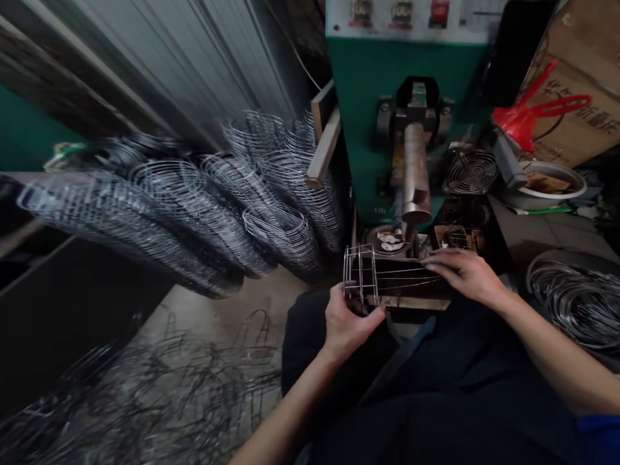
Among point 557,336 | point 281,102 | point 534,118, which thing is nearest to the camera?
point 557,336

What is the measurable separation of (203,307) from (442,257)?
1.199 metres

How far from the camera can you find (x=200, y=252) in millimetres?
985

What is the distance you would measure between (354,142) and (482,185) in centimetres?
39.0

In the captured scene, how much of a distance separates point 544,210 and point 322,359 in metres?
1.046

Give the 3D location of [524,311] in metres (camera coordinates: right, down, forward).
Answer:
(0.281, 0.145, 0.192)

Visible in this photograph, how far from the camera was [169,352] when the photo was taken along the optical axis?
0.937 m

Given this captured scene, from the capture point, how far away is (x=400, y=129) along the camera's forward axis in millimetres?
389

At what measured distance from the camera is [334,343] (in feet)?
0.990

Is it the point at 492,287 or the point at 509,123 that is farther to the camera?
the point at 509,123

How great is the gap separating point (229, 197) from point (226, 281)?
612 mm

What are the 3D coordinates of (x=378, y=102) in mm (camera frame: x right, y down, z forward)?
(142, -368, 408)

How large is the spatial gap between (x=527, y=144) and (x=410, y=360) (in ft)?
2.448

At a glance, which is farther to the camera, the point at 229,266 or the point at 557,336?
the point at 229,266

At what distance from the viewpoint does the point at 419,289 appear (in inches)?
36.11

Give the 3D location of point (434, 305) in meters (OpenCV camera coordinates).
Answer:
(0.488, 0.396, 0.704)

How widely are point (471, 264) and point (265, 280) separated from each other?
1075 mm

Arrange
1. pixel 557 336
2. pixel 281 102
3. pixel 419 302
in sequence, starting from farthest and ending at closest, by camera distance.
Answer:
pixel 281 102, pixel 419 302, pixel 557 336

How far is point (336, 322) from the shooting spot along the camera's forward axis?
313 mm

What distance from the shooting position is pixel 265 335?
102.9 centimetres

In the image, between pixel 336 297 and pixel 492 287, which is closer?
pixel 492 287

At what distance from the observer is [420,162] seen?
0.292 m

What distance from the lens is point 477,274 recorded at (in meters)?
0.223
